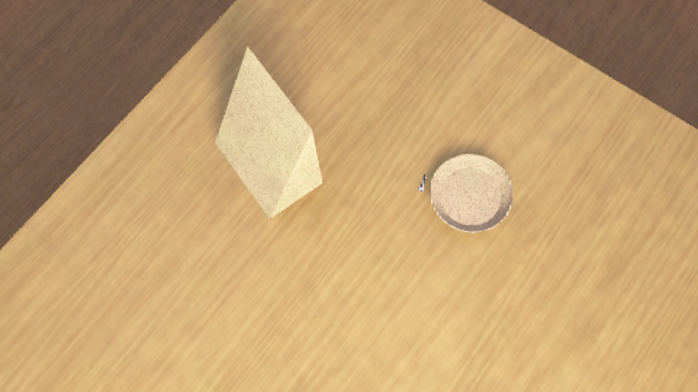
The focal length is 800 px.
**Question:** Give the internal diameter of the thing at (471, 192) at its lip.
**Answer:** about 8.4 cm

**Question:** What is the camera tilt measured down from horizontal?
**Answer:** about 71 deg

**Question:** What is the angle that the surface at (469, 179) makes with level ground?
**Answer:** about 0 deg

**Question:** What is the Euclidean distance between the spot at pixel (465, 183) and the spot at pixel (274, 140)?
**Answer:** about 21.0 cm

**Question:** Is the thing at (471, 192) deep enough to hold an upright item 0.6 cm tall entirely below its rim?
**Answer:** yes

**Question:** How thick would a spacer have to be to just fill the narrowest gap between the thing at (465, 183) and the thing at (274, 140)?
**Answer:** about 11.4 cm

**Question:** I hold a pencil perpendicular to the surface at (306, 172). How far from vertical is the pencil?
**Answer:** about 90 deg

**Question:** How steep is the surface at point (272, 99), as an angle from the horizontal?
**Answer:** about 64 deg

